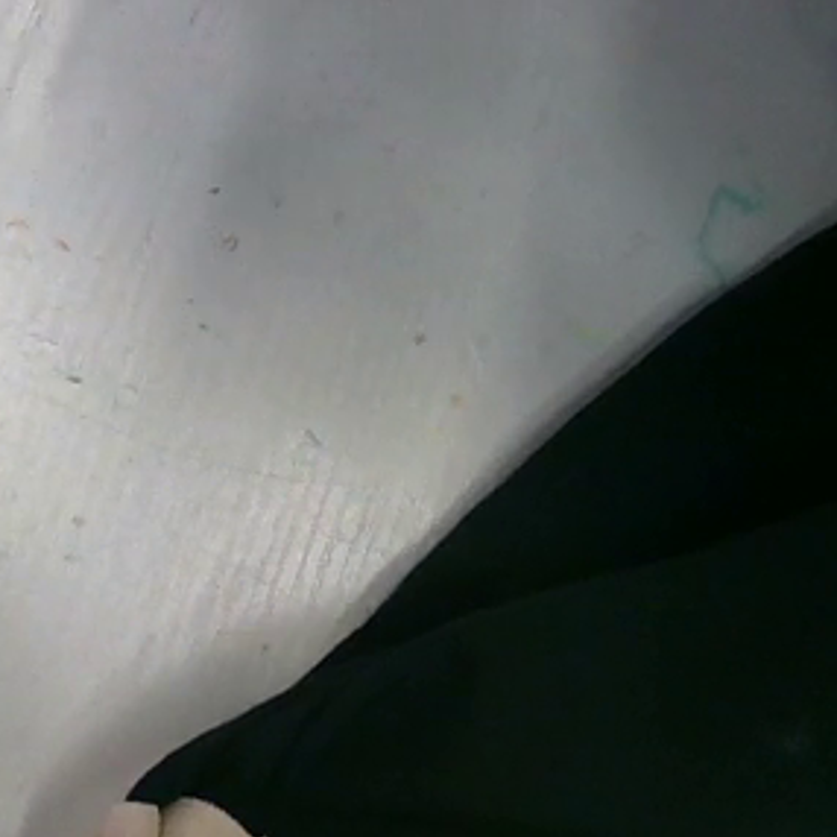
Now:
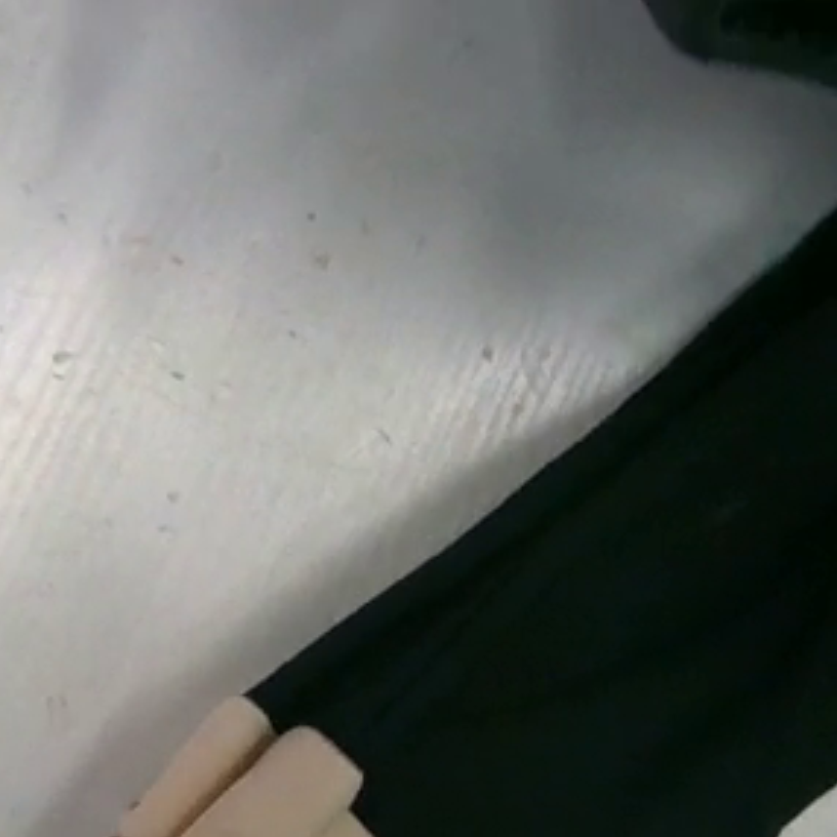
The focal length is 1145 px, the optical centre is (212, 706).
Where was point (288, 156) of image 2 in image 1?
[183, 122]
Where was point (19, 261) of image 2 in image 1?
out of view
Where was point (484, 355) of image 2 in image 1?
[416, 341]
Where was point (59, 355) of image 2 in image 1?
out of view
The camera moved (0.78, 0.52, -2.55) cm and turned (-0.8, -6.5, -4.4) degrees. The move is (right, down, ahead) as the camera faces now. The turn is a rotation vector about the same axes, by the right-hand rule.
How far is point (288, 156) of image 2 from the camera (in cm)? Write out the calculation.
In image 1: (183, 122)
Lens distortion: small
Without the rotation = (183, 122) rotated by (0.8, 6.5, 4.4) degrees = (360, 103)
Shift in x = 360 − 288 = 72 px
Pixels from centre = 360 − 212 = 148 px
Depth = (focal length × move right − pixels from centre × move ahead) / shift = (1145 × 0.78 − 148 × (-2.55)) / 72 = (893.1 − (-377.4)) / 72 = 1270.5 / 72 = 17.6 cm
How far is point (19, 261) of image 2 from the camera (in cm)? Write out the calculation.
In image 1: out of view, so can't triangulate
Depth by eye ≈ 17.4 cm
